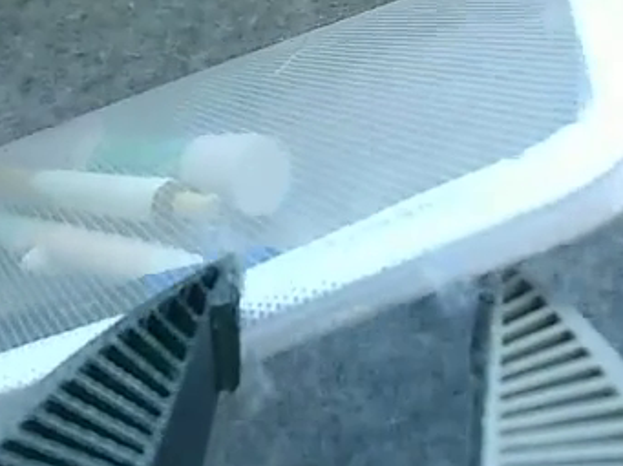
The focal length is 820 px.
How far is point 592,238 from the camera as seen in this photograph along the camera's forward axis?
0.950ft

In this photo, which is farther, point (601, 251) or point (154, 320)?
point (601, 251)

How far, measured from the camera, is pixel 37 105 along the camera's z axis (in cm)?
33.5

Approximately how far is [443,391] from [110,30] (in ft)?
0.69

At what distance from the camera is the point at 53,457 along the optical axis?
0.295 ft

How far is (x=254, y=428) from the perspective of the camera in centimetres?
26.0

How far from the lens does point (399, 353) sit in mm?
271

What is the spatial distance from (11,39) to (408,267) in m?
0.29

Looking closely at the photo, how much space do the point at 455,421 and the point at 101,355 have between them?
17.4 centimetres

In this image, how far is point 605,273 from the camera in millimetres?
282

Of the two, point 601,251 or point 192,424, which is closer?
point 192,424

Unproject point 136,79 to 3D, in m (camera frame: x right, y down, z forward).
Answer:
(-0.074, -0.064, 0.340)

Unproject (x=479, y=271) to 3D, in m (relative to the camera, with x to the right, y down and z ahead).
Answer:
(0.024, 0.005, 0.121)

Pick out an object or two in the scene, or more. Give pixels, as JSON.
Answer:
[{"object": "stationery", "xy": [134, 198]}]

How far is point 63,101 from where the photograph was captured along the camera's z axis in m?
0.34

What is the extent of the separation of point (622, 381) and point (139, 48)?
293 millimetres

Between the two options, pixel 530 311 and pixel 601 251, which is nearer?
pixel 530 311

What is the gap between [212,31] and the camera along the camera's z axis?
1.155 ft
